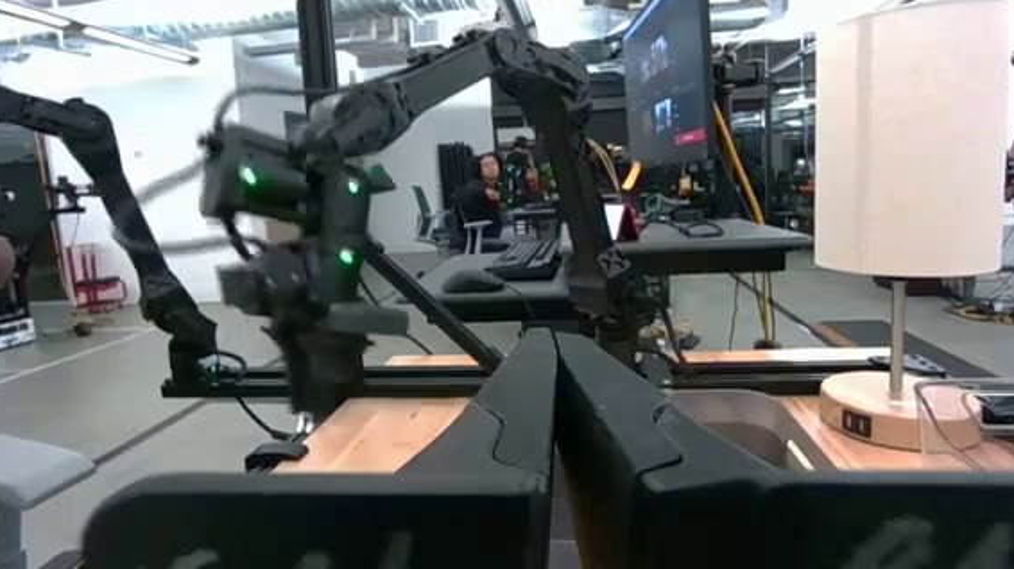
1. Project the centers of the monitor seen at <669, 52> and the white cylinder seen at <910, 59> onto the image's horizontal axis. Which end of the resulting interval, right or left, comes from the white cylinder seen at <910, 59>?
Right
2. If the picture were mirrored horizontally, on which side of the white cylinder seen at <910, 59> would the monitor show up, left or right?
Right
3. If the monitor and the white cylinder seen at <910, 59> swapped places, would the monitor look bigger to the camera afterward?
Yes
